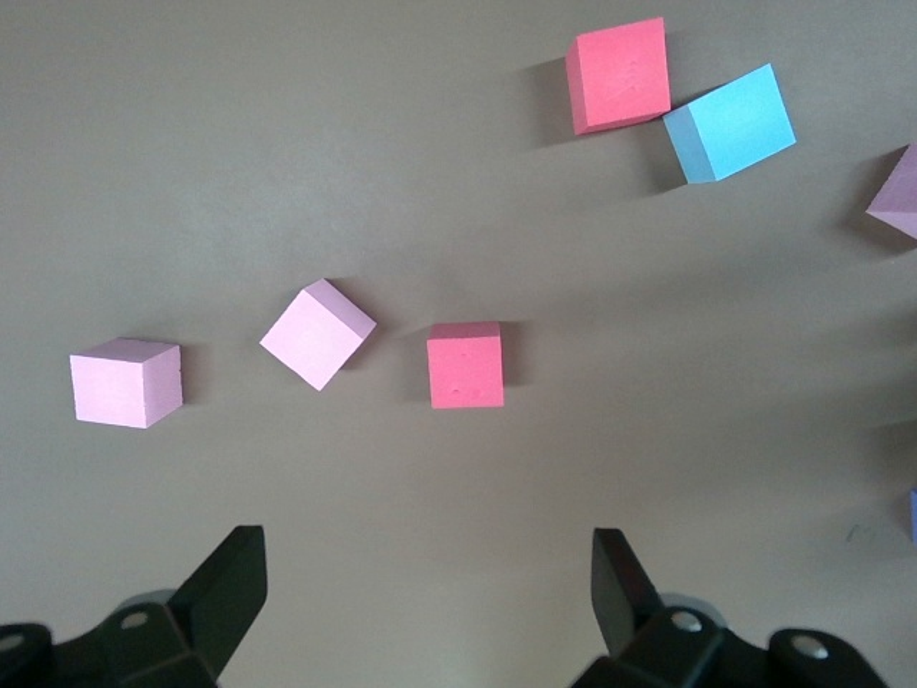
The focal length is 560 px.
Given the bright pink block seen at (463,350) and the light blue block seen at (737,125), the closer one to the gripper is the bright pink block.
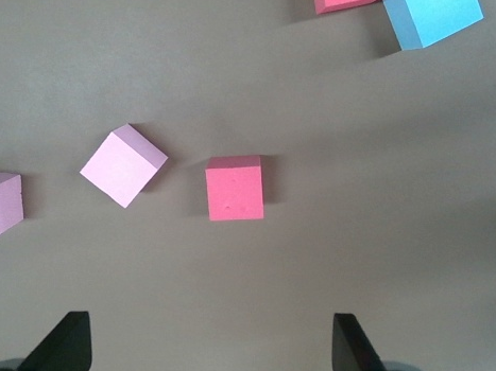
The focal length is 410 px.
Given the bright pink block seen at (235,176) and the light blue block seen at (435,6), the closer one to the gripper is the bright pink block.
